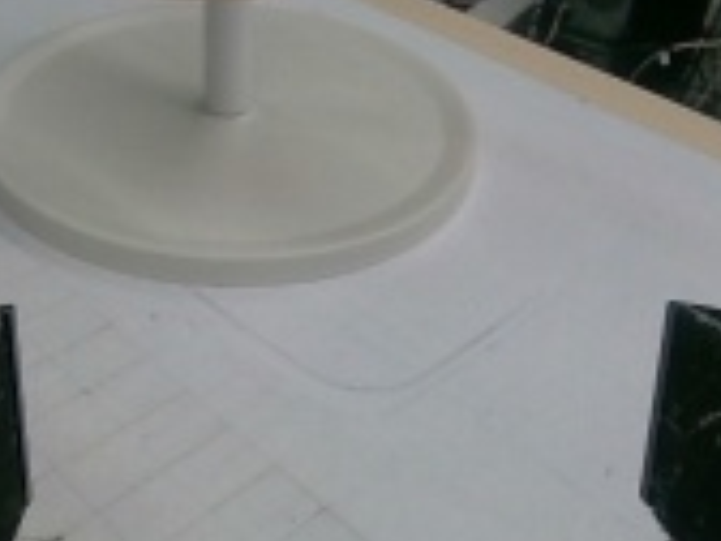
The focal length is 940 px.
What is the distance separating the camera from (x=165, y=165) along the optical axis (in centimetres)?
35.5

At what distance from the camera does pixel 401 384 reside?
0.292m

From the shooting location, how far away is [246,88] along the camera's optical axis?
38.6cm

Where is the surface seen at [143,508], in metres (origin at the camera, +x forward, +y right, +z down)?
(0.242, -0.058, 0.064)

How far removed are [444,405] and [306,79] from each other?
7.50 inches

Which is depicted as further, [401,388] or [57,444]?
[401,388]

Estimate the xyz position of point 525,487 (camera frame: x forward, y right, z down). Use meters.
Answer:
(0.267, 0.046, 0.061)

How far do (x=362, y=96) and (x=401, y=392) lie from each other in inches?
6.64

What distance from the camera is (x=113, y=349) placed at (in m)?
0.288

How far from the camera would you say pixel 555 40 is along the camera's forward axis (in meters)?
1.739

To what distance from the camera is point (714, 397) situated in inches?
3.68

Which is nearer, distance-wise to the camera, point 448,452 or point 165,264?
point 448,452

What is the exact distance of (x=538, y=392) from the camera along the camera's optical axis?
297 millimetres

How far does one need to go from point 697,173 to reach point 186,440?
255mm

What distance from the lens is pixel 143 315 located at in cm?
30.1

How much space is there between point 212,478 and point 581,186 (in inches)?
8.32

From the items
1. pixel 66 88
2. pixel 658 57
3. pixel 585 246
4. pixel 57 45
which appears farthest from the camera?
pixel 658 57

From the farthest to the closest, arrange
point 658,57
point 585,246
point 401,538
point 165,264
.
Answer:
1. point 658,57
2. point 585,246
3. point 165,264
4. point 401,538

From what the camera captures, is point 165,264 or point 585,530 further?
point 165,264

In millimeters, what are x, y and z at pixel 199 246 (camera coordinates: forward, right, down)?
(317, -56, -8)

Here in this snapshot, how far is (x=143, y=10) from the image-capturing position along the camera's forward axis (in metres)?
0.463

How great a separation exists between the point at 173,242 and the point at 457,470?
12.4cm

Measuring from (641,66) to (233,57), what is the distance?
145.3cm
